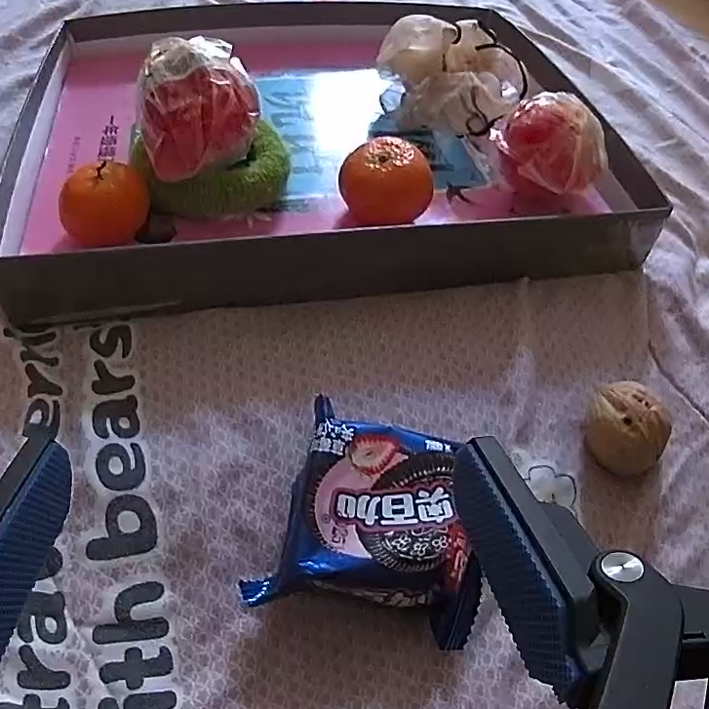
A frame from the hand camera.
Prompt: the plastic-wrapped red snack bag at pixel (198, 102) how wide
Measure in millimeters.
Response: Just about 52 mm.

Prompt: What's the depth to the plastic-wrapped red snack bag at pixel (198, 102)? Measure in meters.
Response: Around 0.24 m.

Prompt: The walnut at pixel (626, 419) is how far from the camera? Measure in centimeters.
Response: Around 18 cm.

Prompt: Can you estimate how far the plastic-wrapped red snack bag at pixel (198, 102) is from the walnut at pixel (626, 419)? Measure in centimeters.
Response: About 20 cm apart.

